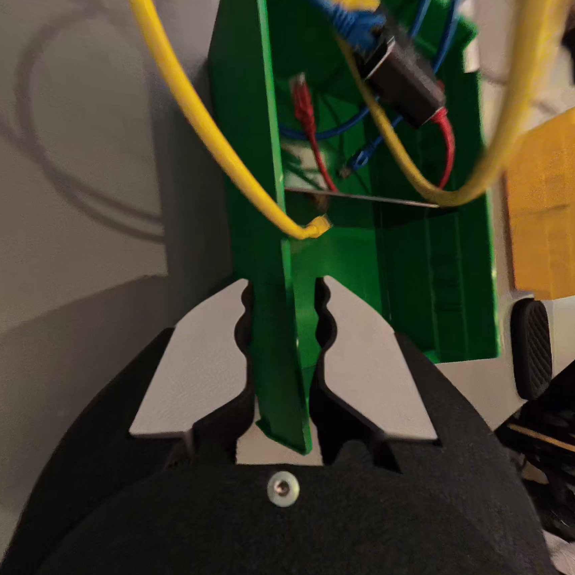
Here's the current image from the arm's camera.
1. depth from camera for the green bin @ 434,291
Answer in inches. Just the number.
10.6
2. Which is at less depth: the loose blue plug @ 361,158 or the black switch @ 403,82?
black switch
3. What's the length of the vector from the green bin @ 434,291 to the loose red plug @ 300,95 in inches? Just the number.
8.2
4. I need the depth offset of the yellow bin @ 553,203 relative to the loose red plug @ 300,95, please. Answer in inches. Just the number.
9.6
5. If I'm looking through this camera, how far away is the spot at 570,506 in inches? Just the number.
50.4
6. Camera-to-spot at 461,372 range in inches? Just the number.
15.6
